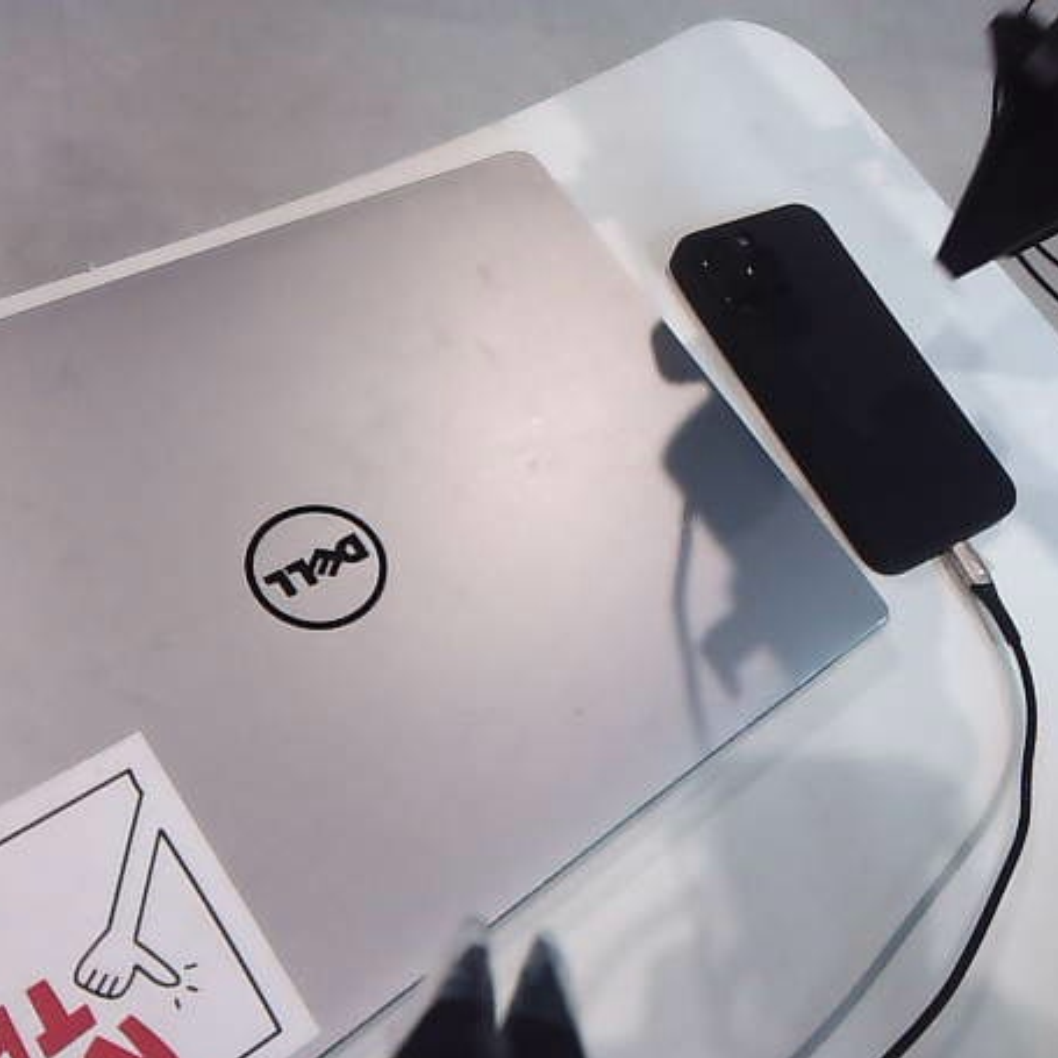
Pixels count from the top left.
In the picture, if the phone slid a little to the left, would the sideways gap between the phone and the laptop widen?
No.
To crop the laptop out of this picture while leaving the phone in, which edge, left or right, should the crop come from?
Left.
